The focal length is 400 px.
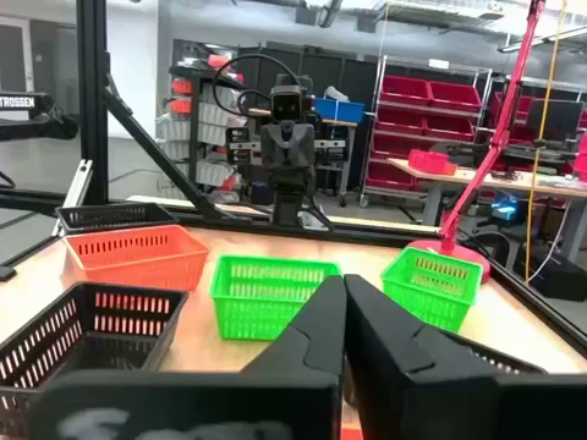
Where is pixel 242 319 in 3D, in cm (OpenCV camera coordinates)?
(-5.2, 10.2, 40.8)

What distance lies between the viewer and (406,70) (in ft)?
13.437

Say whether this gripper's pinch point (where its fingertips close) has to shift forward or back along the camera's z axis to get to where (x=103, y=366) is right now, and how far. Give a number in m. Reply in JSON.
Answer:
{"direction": "forward", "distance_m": 0.242}

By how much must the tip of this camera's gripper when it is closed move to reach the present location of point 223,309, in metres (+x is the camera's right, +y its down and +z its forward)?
(-0.083, 0.071, 0.294)

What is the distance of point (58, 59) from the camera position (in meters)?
4.094

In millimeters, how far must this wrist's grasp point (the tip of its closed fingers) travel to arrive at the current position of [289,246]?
590

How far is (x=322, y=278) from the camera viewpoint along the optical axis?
49.9 cm

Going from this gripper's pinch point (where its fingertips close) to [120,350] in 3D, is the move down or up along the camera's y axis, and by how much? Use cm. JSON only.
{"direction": "down", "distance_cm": 10.3}

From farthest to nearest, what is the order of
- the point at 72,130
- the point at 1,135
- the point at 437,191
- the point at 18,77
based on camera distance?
the point at 18,77
the point at 437,191
the point at 72,130
the point at 1,135

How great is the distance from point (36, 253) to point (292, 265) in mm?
367

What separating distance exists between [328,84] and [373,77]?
0.456 m

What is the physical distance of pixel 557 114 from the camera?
359.6cm

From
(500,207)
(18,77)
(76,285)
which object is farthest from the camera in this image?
(18,77)

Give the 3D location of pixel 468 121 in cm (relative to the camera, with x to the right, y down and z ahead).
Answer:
(171.7, -96.3, 386.3)

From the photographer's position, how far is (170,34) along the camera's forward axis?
4.304 metres

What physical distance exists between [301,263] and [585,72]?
198.95 inches

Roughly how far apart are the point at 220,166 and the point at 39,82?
2.738 m

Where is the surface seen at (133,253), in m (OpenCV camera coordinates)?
(-0.215, 0.045, 0.541)

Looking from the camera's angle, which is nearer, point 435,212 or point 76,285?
point 76,285

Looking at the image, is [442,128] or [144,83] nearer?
[442,128]

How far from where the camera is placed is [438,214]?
267.4cm

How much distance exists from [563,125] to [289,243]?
12.911 ft

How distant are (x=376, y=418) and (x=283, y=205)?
2.200 ft

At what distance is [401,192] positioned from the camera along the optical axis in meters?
4.036

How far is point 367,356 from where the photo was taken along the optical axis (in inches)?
3.13

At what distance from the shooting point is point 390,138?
395.5 cm

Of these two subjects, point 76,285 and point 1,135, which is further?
point 1,135
